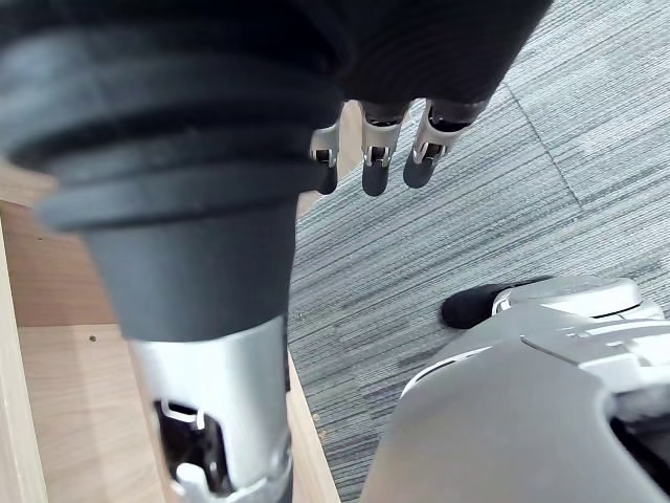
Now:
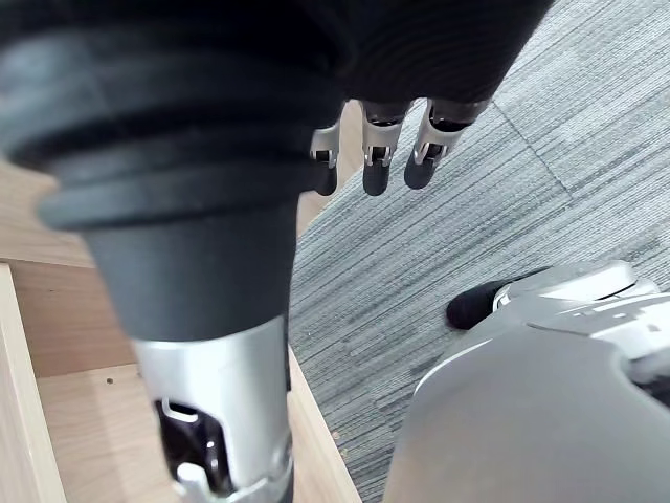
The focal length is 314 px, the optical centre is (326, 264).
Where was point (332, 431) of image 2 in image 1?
[313, 412]
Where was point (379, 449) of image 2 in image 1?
[357, 434]
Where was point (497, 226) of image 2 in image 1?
[504, 229]
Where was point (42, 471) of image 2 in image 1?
[18, 423]
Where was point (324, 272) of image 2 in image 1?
[322, 255]
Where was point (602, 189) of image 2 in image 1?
[613, 204]
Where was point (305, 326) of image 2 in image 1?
[297, 307]
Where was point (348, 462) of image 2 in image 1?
[325, 444]
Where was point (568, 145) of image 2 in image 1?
[587, 156]
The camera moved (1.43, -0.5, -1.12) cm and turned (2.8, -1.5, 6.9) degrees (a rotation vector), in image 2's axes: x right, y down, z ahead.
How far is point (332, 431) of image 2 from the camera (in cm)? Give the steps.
Same point in image 1: (313, 412)
Lens distortion: small
With the camera's turn undone = (313, 412) rotated by (-2.8, 1.5, -6.9) degrees = (340, 431)
Shift in x = 340 - 332 = 8 px, too small to triangulate
Depth ~ 64.5 cm
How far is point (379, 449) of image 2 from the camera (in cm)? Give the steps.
Same point in image 1: (357, 434)
Lens distortion: small
With the camera's turn undone = (357, 434) rotated by (-2.8, 1.5, -6.9) degrees = (388, 449)
Shift in x = 388 - 379 = 9 px, too small to triangulate
Depth ~ 60.4 cm
